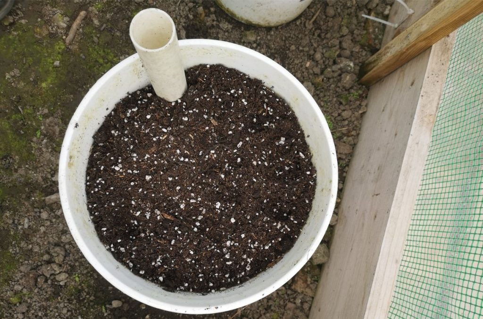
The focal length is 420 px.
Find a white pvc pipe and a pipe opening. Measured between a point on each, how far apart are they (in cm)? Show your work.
White pvc pipe: pixel (159, 52), depth ≈ 39.7 cm
Pipe opening: pixel (152, 29), depth ≈ 42.5 cm
Offset across the image ≈ 3.3 cm
Depth offset = 42.5 − 39.7 = 2.8 cm
Straight-line distance = √(offset across the image² + depth offset²) = √(3.3² + 2.8²) = 4.3 cm
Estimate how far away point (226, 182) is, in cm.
49.5
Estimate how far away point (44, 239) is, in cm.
56.1
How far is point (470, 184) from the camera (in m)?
0.424
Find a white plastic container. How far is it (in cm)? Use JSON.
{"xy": [138, 80], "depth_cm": 49.4}
